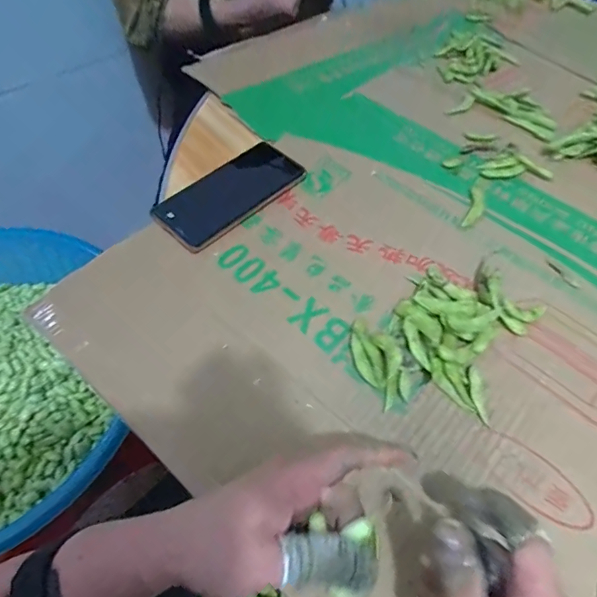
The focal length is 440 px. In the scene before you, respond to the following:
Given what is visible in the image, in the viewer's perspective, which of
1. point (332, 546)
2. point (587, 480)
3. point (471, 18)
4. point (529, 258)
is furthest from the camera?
point (471, 18)

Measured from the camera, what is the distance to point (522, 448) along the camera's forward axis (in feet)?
1.147

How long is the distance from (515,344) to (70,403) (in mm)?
465

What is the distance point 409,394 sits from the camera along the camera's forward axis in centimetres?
36.9

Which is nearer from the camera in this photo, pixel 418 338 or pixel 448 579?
pixel 448 579

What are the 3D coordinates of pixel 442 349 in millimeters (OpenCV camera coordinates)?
(119, 42, 366)

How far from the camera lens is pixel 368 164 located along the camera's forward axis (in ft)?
1.663

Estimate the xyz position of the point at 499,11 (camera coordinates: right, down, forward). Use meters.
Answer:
(0.347, -0.496, 0.763)

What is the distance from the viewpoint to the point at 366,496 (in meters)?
0.320

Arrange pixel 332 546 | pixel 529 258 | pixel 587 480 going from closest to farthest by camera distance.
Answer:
1. pixel 332 546
2. pixel 587 480
3. pixel 529 258

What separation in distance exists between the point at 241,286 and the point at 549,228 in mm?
340

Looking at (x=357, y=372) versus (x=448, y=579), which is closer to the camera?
(x=448, y=579)

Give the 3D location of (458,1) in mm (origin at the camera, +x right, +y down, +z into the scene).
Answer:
(279, -518, 768)

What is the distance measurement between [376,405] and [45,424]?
35.1 cm

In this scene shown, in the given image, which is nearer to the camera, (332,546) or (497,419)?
(332,546)

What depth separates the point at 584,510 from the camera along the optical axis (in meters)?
0.327

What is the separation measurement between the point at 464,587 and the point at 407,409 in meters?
0.154

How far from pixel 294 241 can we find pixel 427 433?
219 mm

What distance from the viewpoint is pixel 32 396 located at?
0.465m

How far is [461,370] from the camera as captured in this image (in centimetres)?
37.2

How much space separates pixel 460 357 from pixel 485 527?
137 mm

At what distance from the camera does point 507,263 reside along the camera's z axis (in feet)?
1.444

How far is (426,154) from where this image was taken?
1.783ft
